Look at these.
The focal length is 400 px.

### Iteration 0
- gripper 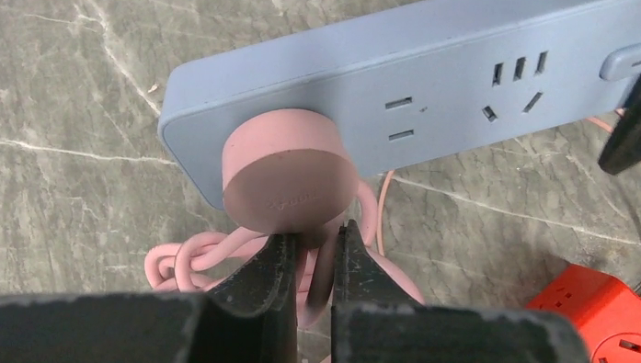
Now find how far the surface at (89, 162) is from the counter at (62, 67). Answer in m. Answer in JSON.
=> {"answer_m": 0.073}
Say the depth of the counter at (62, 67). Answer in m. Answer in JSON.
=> {"answer_m": 0.294}
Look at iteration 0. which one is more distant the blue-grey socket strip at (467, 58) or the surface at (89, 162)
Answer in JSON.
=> {"answer": "surface at (89, 162)"}

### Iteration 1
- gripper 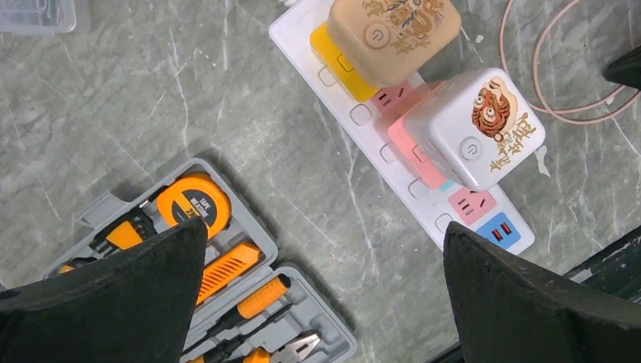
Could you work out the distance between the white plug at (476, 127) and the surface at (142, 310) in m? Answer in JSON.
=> {"answer_m": 0.190}
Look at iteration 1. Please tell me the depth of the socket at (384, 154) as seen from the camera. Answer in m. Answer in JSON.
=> {"answer_m": 0.342}
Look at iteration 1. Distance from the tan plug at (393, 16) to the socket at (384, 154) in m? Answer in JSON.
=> {"answer_m": 0.149}
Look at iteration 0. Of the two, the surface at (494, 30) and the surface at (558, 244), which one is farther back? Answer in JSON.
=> {"answer": "surface at (558, 244)"}
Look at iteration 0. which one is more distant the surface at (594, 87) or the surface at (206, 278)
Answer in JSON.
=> {"answer": "surface at (206, 278)"}
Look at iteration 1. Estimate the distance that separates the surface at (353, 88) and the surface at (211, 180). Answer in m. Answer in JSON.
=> {"answer_m": 0.162}
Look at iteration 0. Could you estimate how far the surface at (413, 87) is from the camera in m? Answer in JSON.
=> {"answer_m": 0.104}
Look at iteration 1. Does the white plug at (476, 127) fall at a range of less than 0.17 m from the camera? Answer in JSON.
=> {"answer": false}
